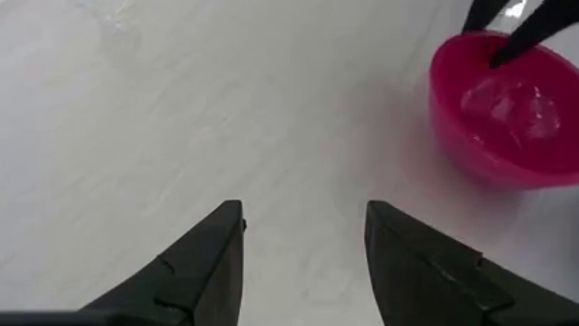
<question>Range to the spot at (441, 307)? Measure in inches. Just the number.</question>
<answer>3</answer>
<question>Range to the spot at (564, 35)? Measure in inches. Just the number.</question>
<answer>16</answer>
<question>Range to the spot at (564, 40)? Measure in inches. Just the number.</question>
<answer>16</answer>
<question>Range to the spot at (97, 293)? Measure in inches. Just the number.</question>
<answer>9</answer>
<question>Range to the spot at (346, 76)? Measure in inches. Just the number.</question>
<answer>13</answer>
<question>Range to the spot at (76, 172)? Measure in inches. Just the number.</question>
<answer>10</answer>
